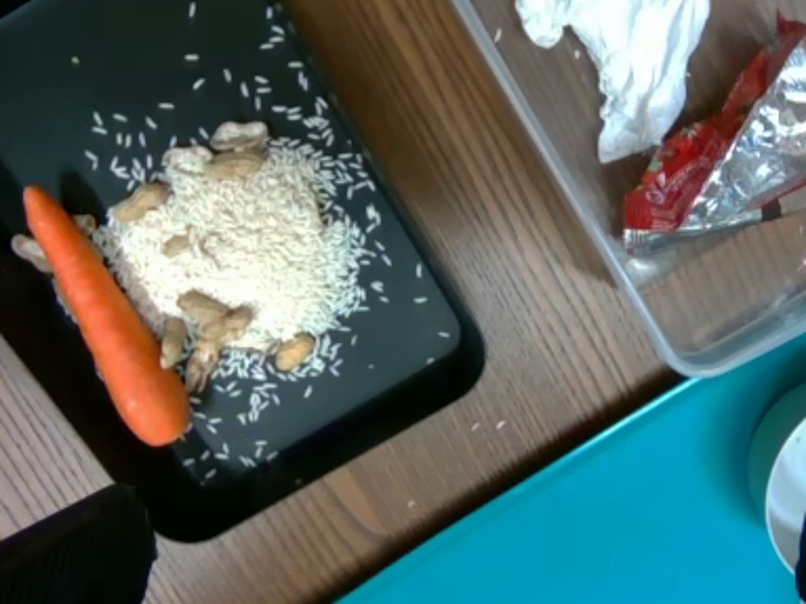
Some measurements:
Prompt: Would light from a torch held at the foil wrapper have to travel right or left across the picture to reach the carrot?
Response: Left.

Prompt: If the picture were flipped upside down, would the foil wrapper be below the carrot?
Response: Yes.

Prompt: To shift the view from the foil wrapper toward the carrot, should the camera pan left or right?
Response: Left.

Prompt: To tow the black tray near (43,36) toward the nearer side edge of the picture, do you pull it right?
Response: No.

